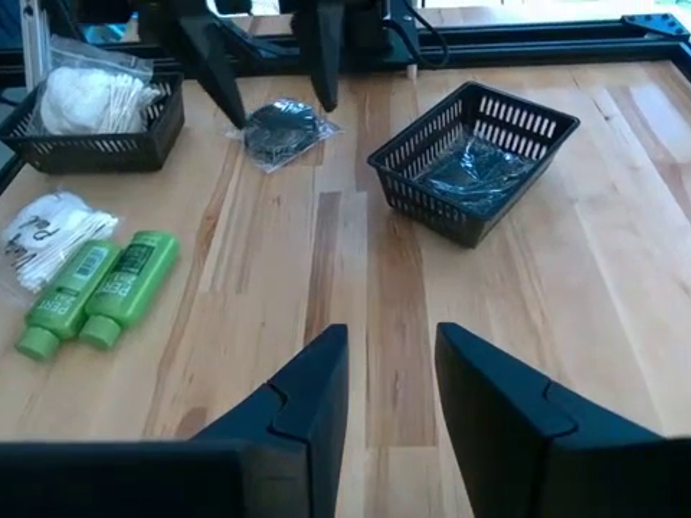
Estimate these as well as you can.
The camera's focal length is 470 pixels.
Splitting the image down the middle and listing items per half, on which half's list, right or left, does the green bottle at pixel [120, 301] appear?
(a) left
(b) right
(a)
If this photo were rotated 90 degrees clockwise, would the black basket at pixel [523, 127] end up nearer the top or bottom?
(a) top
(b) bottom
(b)
